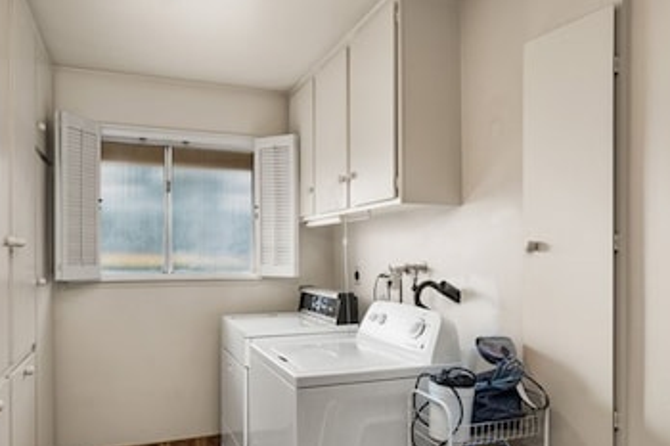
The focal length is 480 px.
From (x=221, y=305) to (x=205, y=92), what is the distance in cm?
152

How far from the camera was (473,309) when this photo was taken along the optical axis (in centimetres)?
207

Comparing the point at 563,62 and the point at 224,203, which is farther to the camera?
the point at 224,203

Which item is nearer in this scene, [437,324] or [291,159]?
[437,324]

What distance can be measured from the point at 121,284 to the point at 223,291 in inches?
26.5

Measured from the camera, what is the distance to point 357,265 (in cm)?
319

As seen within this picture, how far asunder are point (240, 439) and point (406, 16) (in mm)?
2325

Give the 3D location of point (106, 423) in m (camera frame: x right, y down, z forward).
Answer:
(-1.52, 1.35, 3.10)

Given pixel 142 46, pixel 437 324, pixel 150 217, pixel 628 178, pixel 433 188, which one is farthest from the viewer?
pixel 150 217

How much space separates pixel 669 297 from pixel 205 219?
9.54 feet

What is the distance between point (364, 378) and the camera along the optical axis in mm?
1646

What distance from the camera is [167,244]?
341 centimetres

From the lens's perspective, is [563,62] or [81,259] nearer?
[563,62]

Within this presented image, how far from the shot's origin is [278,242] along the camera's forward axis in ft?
11.2

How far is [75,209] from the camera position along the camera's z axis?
2.92 m

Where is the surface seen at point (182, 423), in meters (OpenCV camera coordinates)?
(-1.07, 1.42, 3.27)

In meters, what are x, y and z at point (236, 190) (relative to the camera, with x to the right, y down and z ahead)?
(-0.74, -0.23, 3.61)

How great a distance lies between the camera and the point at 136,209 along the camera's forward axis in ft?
11.0

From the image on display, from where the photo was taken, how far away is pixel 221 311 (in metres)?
3.42

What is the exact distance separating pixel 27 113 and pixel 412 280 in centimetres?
205

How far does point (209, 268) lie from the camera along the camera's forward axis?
351 centimetres

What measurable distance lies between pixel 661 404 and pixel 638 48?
1.06 m

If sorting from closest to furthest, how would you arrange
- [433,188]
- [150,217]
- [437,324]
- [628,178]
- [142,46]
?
[628,178] < [437,324] < [433,188] < [142,46] < [150,217]
